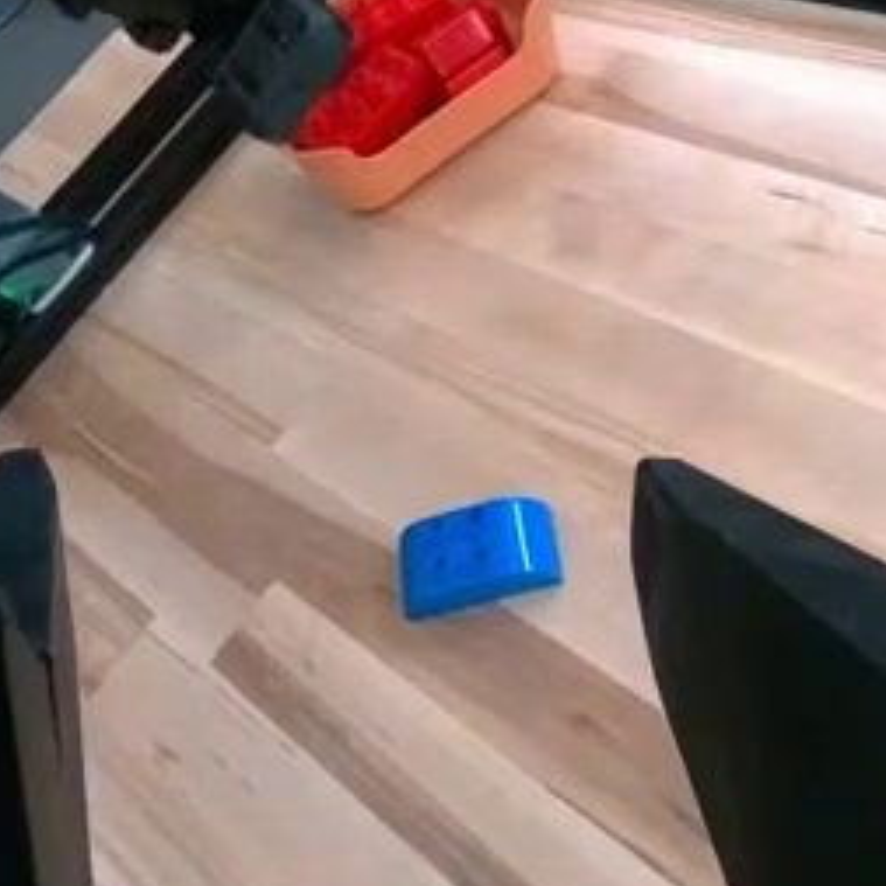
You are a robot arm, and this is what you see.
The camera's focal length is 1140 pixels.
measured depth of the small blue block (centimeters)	42.5
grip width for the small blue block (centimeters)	3.5
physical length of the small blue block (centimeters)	6.0
